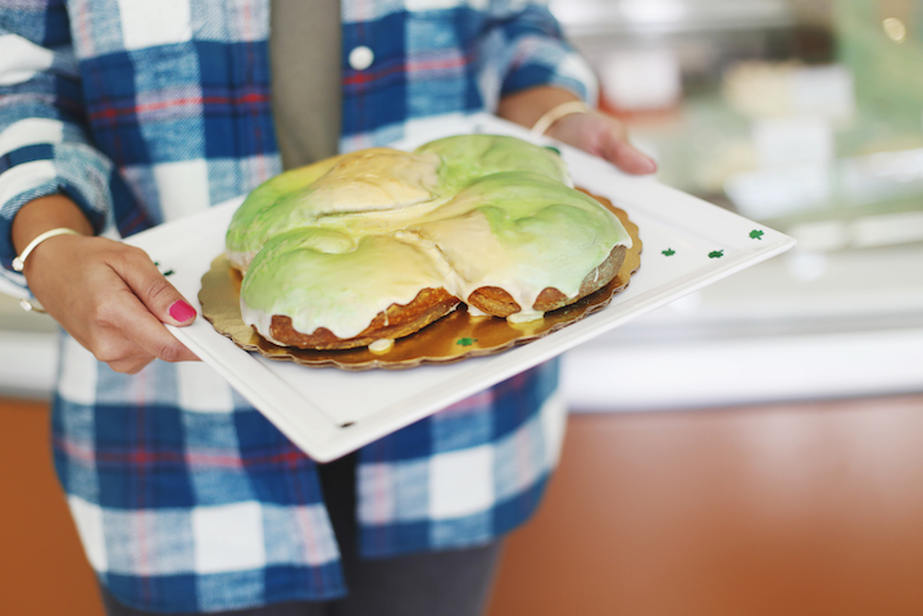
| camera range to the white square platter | 581 mm |
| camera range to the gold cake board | 631 mm |
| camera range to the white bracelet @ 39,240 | 702 mm |
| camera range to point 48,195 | 736 mm |
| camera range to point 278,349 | 630 mm |
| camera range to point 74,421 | 838 mm |
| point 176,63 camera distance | 779 mm |
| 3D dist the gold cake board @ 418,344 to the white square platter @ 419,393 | 58 mm |
